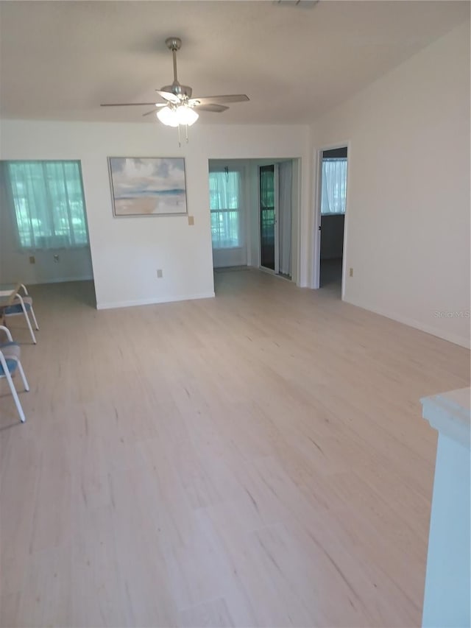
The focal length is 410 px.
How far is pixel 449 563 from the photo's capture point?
0.75m

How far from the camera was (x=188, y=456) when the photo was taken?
7.68 ft

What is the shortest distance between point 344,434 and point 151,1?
2.88 metres

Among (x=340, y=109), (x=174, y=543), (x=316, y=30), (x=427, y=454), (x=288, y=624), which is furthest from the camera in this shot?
(x=340, y=109)

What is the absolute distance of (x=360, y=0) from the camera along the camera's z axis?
2.65 m

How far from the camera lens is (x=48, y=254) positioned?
7590 mm

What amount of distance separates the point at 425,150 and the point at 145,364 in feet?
11.1

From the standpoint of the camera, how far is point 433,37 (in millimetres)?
3566

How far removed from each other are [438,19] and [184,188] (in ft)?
11.2

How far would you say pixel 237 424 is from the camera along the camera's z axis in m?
2.66

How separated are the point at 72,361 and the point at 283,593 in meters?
2.91

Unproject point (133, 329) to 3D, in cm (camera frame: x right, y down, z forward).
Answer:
(-117, 18, 470)

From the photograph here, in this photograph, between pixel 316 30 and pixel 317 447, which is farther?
pixel 316 30

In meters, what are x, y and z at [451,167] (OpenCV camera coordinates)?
(1.96, -1.33, 3.72)

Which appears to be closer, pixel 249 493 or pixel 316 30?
pixel 249 493

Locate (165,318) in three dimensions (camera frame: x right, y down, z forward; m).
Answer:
(-0.88, 0.06, 5.12)

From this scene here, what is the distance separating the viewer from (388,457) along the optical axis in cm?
226

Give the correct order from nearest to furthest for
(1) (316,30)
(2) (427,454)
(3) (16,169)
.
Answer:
(2) (427,454) < (1) (316,30) < (3) (16,169)

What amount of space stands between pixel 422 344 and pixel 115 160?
4273 millimetres

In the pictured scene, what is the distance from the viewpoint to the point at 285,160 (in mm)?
6684

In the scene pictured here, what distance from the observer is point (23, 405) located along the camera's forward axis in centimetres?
298

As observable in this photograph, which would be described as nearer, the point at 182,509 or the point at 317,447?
the point at 182,509

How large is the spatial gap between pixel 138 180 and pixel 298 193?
7.89 ft
